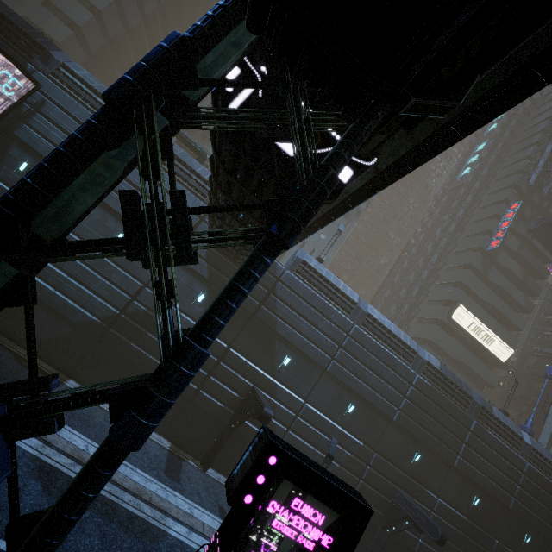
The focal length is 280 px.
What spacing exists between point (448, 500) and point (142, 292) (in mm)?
24885

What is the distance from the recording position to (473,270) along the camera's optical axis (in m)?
37.3

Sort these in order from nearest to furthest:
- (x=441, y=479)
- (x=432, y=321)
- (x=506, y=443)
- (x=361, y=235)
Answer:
(x=441, y=479), (x=506, y=443), (x=432, y=321), (x=361, y=235)

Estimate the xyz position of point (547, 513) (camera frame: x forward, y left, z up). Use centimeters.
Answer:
(2119, -2082, -1824)

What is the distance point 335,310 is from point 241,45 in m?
15.7

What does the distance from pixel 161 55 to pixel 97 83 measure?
733 inches

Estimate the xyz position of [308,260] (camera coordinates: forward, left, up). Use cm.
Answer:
(1902, -223, 110)

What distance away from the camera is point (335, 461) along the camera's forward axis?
17.7 m

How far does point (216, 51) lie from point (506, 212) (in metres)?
48.5

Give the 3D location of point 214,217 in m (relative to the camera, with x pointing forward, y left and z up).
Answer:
(12.16, 2.72, 2.56)

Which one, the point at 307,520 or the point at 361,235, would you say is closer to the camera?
the point at 307,520

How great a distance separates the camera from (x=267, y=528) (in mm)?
4281

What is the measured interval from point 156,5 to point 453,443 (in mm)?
59315

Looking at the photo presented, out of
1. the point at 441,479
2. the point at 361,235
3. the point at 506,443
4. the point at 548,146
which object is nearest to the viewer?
the point at 441,479

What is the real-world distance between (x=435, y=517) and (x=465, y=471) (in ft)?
12.5

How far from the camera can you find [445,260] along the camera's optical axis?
41406 millimetres

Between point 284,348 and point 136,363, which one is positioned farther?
point 284,348

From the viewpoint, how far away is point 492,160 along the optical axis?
44688mm

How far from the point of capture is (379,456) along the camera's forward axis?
18219 millimetres

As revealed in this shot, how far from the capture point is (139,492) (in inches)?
417

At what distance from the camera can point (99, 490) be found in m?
3.01

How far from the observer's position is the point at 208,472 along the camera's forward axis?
15141 mm

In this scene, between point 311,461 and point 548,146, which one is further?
point 548,146
